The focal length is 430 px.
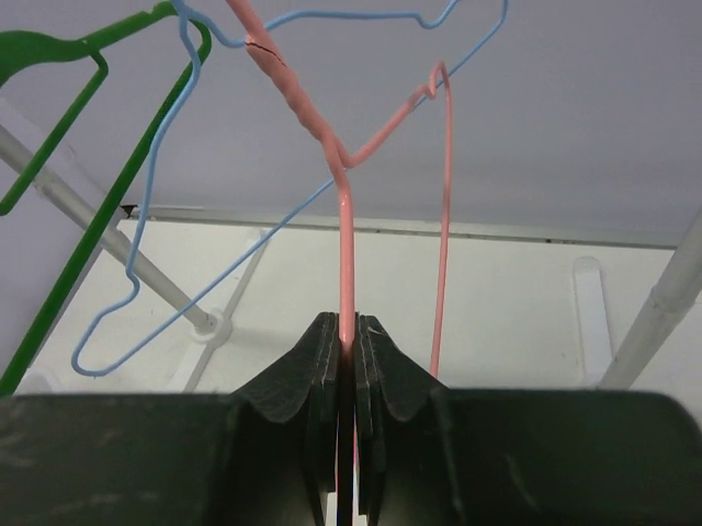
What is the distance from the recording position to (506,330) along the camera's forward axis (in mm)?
563

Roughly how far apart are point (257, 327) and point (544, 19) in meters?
0.532

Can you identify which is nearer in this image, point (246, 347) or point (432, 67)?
point (432, 67)

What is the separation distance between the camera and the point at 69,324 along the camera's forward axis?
0.764 meters

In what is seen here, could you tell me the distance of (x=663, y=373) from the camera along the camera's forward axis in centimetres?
48.8

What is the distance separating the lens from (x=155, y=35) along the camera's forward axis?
1.757 feet

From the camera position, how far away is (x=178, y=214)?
0.871 m

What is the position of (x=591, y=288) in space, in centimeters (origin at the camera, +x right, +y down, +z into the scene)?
(31.0, 3.5, 54.6)

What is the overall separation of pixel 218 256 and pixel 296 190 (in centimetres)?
18.3

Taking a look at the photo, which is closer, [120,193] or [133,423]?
[133,423]

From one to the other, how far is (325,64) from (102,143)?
1.573ft

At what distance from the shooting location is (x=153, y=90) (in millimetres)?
619

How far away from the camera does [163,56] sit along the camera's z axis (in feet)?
1.841

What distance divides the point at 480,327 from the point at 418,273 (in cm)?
12.2

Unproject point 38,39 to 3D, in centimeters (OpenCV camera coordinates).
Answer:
(-20.6, -14.8, 28.5)

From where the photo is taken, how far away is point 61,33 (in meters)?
0.570

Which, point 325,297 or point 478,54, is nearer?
point 478,54
